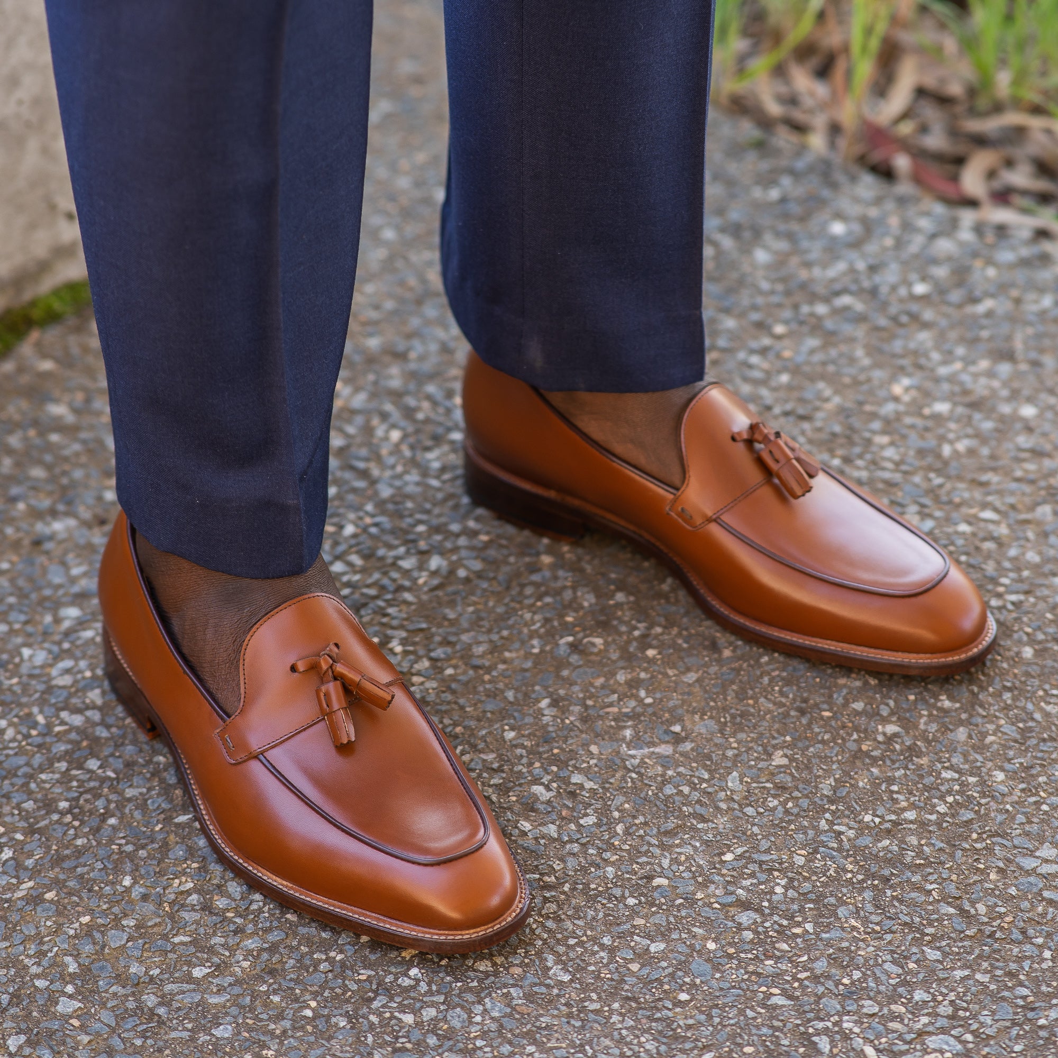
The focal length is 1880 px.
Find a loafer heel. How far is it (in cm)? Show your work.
Position in the image: (518, 501)
Edges: (463, 471), (581, 536)
Apparent size = √((581 - 463)² + (536 - 471)²) = 135 px
Physical size ≈ 6.9 cm
Depth = focal length · physical size / apparent size = 1880 · 6.9 / 135 = 96.1 cm
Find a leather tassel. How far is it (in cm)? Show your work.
Position in the image: (782, 458)
Edges: (748, 427), (810, 484)
Apparent size = √((810 - 748)² + (484 - 427)²) = 84 px
Physical size ≈ 3.9 cm
Depth = focal length · physical size / apparent size = 1880 · 3.9 / 84 = 87.3 cm
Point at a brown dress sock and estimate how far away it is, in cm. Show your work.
Position in the image: (218, 611)
Edges: (156, 605), (340, 596)
Apparent size = √((340 - 156)² + (605 - 596)²) = 184 px
Physical size ≈ 7.9 cm
Depth = focal length · physical size / apparent size = 1880 · 7.9 / 184 = 80.7 cm
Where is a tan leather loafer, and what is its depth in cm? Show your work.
Position in the image: (738, 531)
Edges: (463, 412), (992, 637)
Apparent size = √((992 - 463)² + (637 - 412)²) = 575 px
Physical size ≈ 26.9 cm
Depth = focal length · physical size / apparent size = 1880 · 26.9 / 575 = 88.0 cm
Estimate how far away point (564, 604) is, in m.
0.933
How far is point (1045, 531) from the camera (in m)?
0.969
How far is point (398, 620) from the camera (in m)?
0.928
